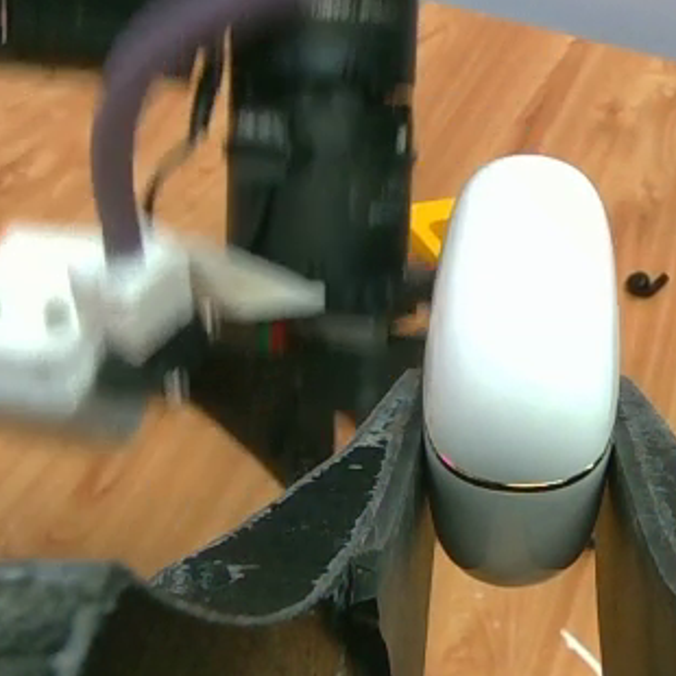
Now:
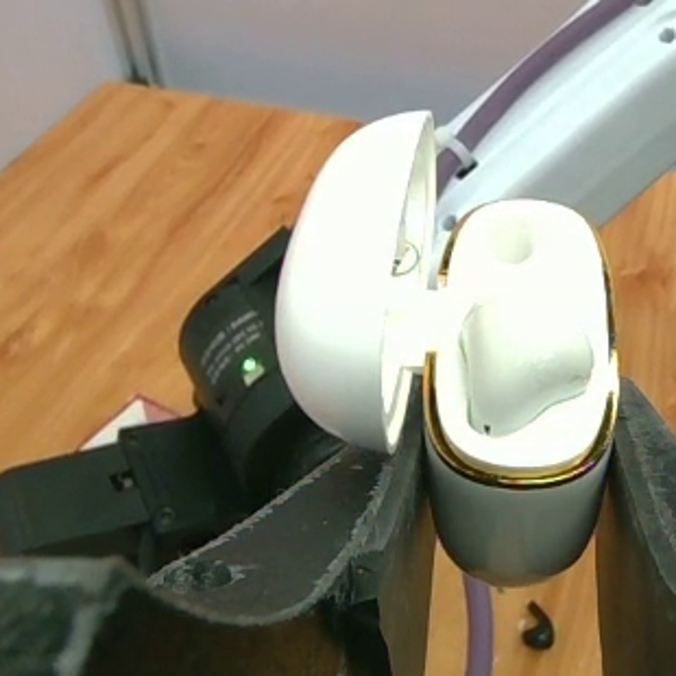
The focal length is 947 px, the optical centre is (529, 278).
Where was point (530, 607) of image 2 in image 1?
hidden
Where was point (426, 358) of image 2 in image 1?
moved
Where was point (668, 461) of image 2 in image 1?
on the gripper
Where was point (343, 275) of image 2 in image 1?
moved
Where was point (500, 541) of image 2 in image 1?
on the gripper
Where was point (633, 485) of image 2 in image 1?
on the gripper
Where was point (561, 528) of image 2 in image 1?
on the gripper
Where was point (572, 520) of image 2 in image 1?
on the gripper
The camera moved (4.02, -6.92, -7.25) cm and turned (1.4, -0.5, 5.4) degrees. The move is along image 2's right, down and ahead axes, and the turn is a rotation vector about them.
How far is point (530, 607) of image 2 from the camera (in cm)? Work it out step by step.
Same point in image 1: hidden, so can't triangulate
Depth by eye ~ 54.8 cm
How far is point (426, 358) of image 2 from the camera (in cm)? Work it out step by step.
Same point in image 1: it moved, so can't triangulate
Depth by eye ~ 10.6 cm
